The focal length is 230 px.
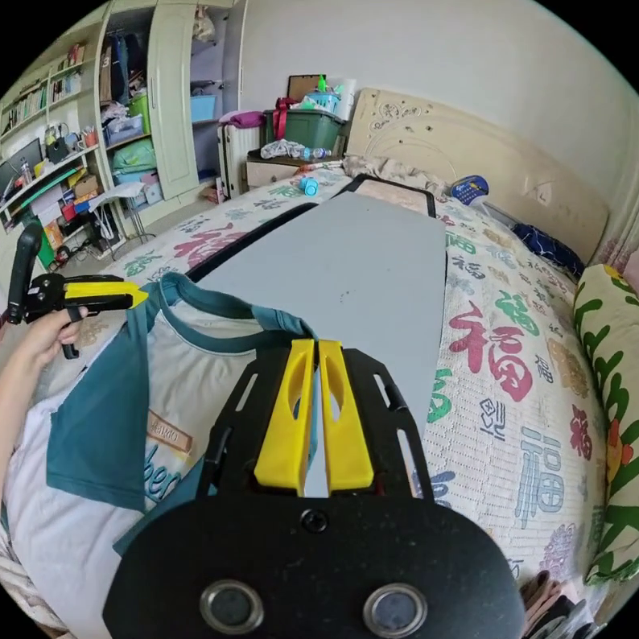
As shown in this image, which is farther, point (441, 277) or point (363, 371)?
point (441, 277)

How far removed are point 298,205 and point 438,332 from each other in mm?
741

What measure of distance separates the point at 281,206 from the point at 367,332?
2.349 ft

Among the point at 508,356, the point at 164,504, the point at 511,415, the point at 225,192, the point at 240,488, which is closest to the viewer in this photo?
the point at 240,488

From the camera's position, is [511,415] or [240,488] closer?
[240,488]

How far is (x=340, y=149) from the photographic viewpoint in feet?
5.843

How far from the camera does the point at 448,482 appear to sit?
24.1 cm

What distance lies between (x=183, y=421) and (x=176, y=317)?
7.97 inches

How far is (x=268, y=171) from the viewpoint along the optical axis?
1616mm

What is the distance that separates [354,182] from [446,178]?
2.869 feet

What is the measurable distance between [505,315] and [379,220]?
0.556 metres

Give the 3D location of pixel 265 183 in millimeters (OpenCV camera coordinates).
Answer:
(-439, -1140, 1703)

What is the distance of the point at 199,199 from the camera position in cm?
241.8

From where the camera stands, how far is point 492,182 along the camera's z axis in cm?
131.1

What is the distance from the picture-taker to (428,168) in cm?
151.8

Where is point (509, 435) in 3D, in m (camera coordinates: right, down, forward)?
(0.346, 0.195, 0.289)

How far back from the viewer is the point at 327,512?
41mm

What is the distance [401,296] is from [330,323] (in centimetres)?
19.3

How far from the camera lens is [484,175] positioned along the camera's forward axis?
1318 millimetres

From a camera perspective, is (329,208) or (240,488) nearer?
(240,488)

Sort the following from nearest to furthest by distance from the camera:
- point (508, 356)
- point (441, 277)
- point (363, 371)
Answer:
point (363, 371), point (508, 356), point (441, 277)

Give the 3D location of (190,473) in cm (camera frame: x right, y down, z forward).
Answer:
(-15.9, 18.3, 21.0)

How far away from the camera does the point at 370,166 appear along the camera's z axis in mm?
1386
